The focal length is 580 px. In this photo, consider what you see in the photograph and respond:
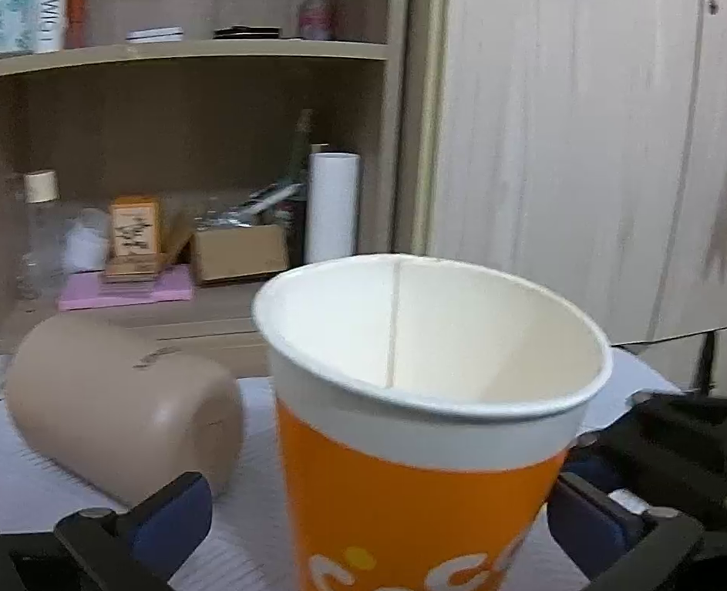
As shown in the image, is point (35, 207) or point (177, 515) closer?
point (177, 515)

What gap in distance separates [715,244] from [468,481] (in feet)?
2.75

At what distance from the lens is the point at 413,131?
599 millimetres

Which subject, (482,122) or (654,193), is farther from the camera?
(654,193)

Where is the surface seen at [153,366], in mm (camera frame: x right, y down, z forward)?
(-86, 28, 223)

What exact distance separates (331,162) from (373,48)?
0.15m

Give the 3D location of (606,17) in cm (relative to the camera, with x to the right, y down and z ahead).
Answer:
(27.8, -33.0, 57.1)

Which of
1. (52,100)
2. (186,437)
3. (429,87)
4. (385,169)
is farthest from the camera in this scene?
(52,100)

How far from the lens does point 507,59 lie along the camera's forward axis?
560 mm

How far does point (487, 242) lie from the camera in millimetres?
632

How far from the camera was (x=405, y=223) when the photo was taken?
2.092ft

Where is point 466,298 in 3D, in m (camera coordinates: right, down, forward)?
(0.031, 0.001, 0.171)

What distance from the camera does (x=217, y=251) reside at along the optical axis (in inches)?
28.10

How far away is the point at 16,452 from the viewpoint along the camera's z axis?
26.3 cm

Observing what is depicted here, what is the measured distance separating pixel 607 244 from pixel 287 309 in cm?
63.6

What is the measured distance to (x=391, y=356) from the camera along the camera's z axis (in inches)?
7.01

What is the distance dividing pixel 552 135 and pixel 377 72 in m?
0.21

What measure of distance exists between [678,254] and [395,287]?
0.71 meters

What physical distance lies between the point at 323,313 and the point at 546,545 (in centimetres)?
16.1

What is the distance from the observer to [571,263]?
678 mm

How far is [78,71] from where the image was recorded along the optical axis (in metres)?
0.71

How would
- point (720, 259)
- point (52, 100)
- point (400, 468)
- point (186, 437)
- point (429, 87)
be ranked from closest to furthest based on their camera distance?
1. point (400, 468)
2. point (186, 437)
3. point (429, 87)
4. point (52, 100)
5. point (720, 259)
